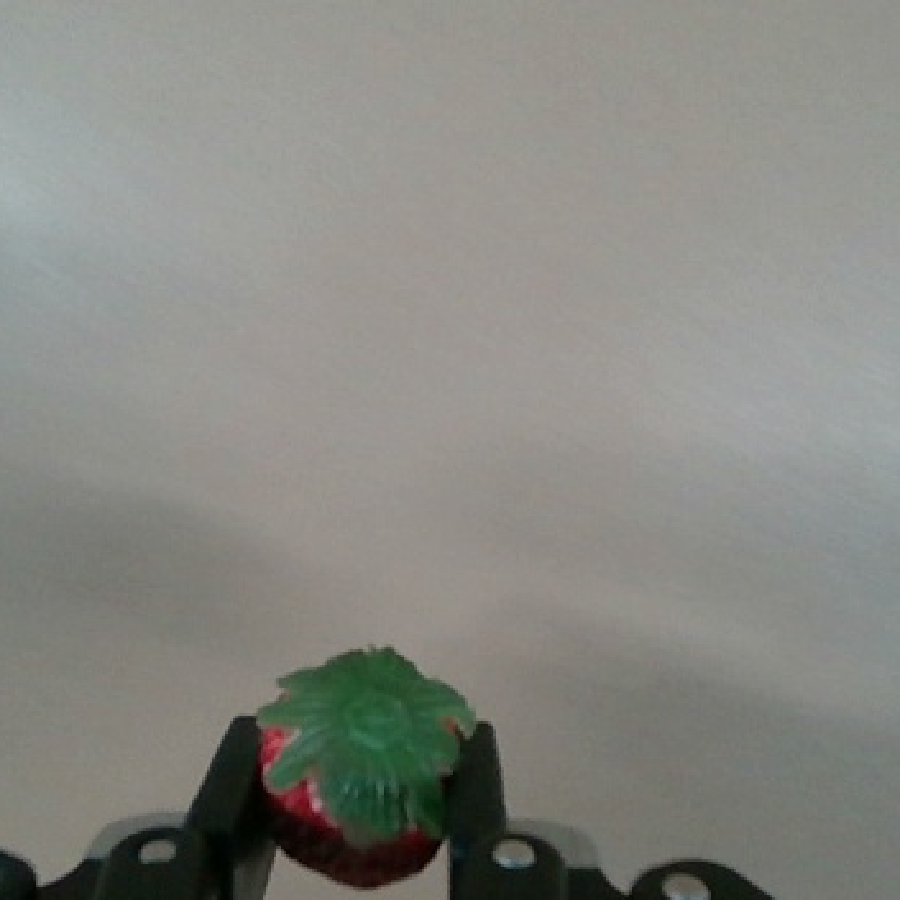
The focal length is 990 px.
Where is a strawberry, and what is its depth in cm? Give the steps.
Location: (359, 735)
Opposite edges: (323, 872), (384, 650)
Apparent size = √((384 - 323)² + (872 - 650)²) = 230 px
Actual size ≈ 3.3 cm
Depth = focal length · actual size / apparent size = 990 · 3.3 / 230 = 14.2 cm
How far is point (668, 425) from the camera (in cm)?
25.2
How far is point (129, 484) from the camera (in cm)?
25.8
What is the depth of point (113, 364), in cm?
25.5
